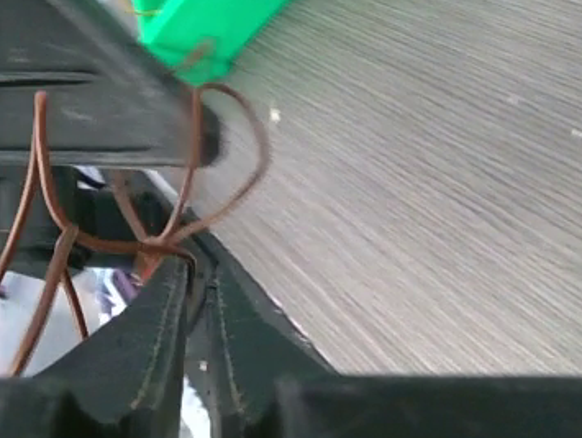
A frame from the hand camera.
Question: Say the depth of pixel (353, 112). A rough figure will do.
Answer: 15 in.

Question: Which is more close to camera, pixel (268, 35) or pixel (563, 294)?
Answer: Pixel (563, 294).

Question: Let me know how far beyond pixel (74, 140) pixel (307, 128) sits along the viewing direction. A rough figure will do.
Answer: 9 in.

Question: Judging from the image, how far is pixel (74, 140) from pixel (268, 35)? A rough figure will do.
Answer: 12 in.

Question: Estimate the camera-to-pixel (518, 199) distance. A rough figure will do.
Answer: 12 in.

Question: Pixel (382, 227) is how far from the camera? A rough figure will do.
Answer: 14 in.

